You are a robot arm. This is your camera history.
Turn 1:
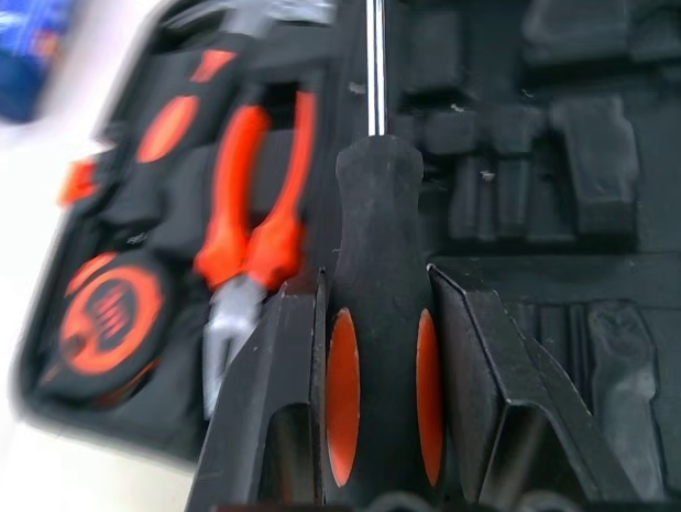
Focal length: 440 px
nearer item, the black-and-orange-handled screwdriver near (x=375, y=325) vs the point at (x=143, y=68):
the black-and-orange-handled screwdriver near (x=375, y=325)
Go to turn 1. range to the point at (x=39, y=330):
18.6 cm
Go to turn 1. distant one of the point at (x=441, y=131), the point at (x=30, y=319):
the point at (x=30, y=319)
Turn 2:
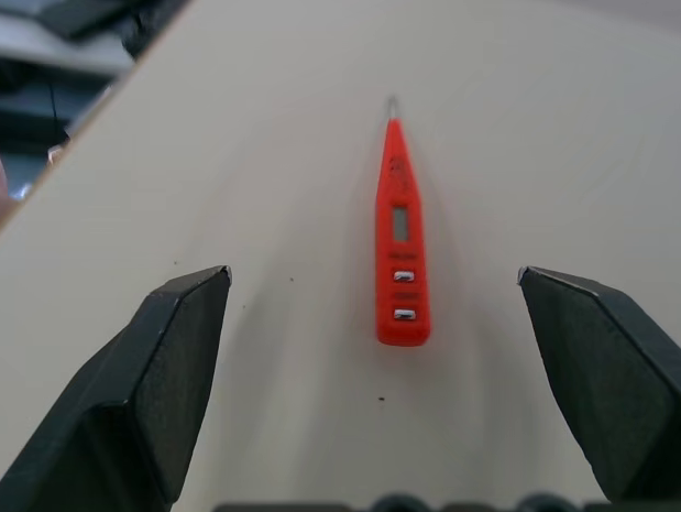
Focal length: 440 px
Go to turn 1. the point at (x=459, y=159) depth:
15.4 cm
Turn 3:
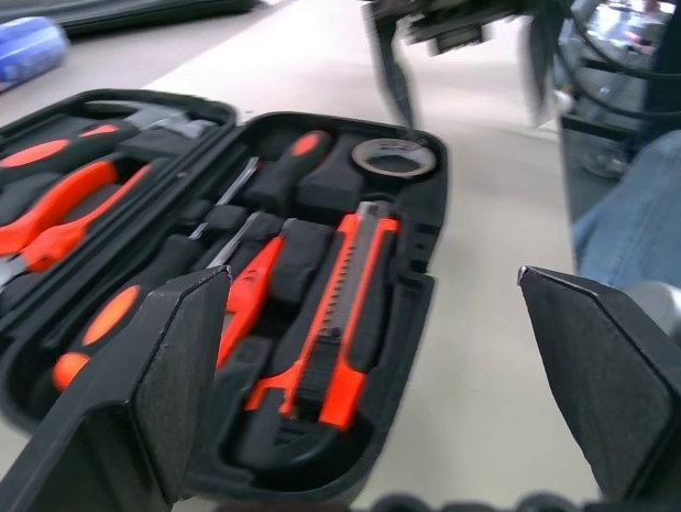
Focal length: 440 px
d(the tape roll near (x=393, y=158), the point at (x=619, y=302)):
21.8 cm
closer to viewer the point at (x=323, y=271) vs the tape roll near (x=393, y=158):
the point at (x=323, y=271)
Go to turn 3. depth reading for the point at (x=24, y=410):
14.0 cm
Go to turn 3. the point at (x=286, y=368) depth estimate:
16.7 cm
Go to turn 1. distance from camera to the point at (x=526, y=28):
16.4 cm
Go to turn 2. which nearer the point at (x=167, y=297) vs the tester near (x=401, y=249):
the point at (x=167, y=297)
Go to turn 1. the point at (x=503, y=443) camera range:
6.0 cm
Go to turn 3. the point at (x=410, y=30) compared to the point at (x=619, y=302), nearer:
the point at (x=619, y=302)
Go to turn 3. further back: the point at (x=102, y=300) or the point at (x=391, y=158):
the point at (x=391, y=158)
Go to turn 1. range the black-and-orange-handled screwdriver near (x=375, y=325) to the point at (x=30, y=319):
18.0 cm
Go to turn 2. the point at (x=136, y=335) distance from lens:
6.6 cm
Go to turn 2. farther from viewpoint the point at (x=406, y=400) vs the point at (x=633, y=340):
the point at (x=406, y=400)
